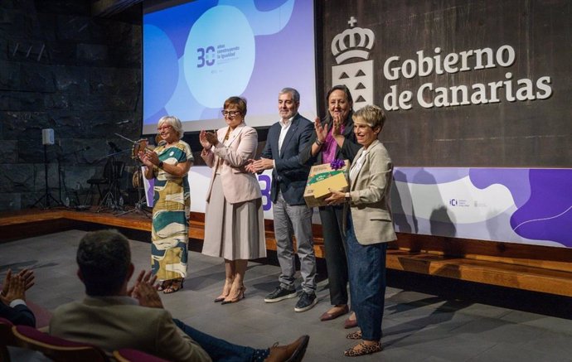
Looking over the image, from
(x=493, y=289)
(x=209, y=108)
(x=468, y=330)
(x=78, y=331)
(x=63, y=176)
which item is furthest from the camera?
(x=63, y=176)

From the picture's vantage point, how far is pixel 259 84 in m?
6.02

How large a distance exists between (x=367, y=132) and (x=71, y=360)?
200cm

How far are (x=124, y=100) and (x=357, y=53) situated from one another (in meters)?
4.95

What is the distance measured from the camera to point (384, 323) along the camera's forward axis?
375cm

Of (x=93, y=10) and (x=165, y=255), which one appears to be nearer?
(x=165, y=255)

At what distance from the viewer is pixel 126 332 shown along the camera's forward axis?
167 centimetres

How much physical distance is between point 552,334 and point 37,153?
732 cm

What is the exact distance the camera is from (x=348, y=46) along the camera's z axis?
5293mm

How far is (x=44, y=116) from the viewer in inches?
337

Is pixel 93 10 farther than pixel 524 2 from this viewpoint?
Yes

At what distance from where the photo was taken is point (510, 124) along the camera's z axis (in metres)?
4.22

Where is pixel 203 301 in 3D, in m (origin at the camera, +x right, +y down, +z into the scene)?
(-0.61, 0.89, 4.39)

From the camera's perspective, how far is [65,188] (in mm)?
8789

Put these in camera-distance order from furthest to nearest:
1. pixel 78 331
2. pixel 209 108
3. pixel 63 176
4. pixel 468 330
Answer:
pixel 63 176, pixel 209 108, pixel 468 330, pixel 78 331

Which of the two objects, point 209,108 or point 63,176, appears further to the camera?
point 63,176

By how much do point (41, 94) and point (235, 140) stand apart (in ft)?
17.8

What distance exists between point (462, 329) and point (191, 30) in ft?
15.4

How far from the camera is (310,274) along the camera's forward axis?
407 centimetres

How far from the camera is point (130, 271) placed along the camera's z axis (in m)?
1.80

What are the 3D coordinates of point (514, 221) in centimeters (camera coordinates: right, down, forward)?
(152, 27, 397)

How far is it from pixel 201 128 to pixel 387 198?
13.2 feet

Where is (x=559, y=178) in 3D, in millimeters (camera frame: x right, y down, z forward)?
(1705, -15, 3717)
